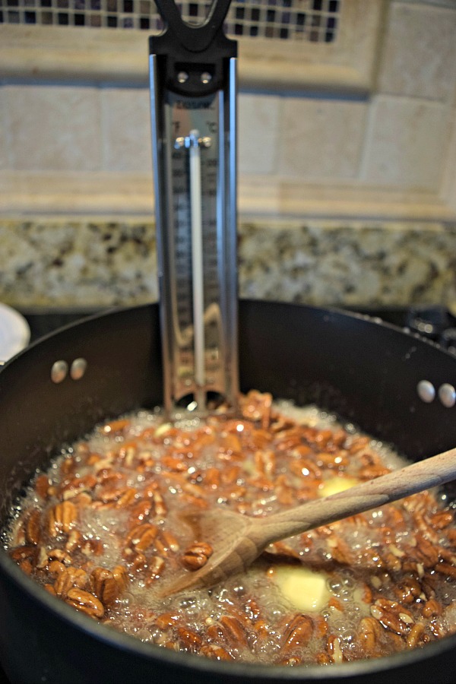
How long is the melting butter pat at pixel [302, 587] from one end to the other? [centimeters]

3 centimetres

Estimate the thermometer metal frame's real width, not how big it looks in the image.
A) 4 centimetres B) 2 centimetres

A) 4 centimetres

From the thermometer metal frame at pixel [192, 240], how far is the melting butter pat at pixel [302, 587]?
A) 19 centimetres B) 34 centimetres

A) 19 centimetres

